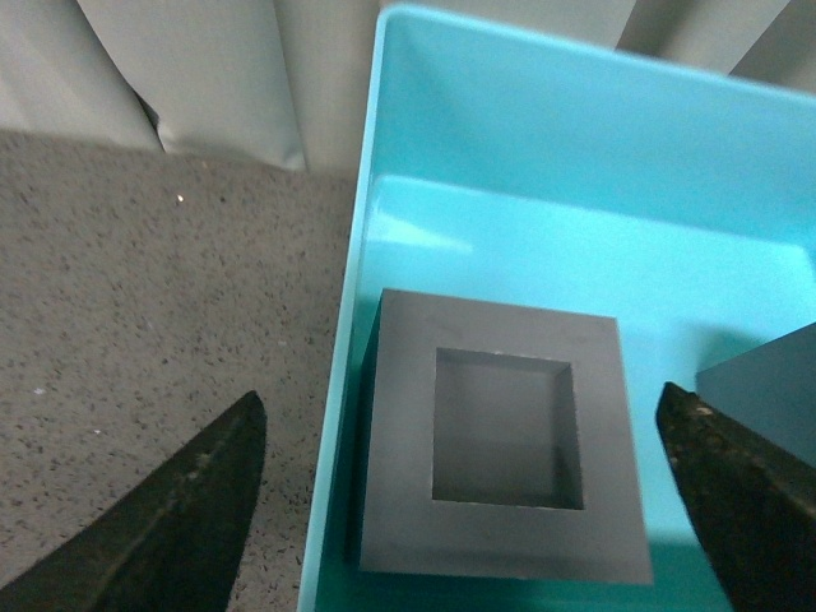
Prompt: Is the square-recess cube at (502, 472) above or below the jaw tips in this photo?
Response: Below.

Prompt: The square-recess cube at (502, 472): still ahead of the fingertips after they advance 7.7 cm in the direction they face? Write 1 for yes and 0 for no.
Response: 0

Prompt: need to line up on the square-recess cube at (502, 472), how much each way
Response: Right by 2.1 cm, then down by 6.0 cm.

